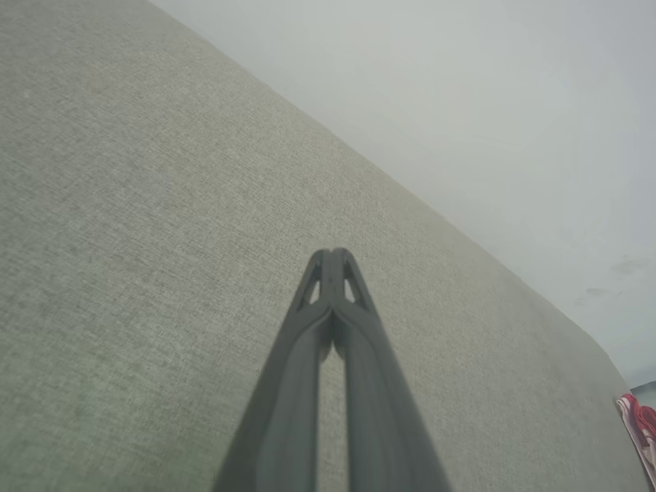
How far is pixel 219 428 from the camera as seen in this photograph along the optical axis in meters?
0.16

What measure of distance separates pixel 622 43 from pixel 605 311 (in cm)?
64.5

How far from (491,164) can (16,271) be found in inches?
26.53

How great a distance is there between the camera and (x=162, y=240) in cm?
18.9

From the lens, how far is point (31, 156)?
0.17 m

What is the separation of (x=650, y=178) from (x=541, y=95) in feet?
0.96

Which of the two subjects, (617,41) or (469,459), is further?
(617,41)

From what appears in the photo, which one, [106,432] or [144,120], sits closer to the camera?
[106,432]

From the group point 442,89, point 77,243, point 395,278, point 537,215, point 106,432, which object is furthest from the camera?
point 537,215

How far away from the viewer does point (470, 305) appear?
1.129 feet

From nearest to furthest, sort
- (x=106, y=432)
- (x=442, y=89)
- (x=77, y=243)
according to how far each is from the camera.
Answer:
(x=106, y=432)
(x=77, y=243)
(x=442, y=89)

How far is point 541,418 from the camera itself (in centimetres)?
30.1

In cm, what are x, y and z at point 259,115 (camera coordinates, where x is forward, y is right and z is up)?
(33.3, -6.8, 13.2)

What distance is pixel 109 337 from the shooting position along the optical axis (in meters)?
0.15

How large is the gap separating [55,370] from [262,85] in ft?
1.15

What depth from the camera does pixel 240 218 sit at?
9.08 inches

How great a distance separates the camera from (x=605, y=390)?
446mm

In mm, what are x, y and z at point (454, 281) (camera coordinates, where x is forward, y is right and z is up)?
(355, 137, -38)

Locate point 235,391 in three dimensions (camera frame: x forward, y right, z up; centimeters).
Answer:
(16.7, -4.5, -7.1)

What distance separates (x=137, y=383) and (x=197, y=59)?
31.3cm

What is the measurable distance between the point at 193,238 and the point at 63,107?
0.372 ft

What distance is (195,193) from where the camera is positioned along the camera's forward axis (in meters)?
0.22

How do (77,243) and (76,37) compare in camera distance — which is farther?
(76,37)
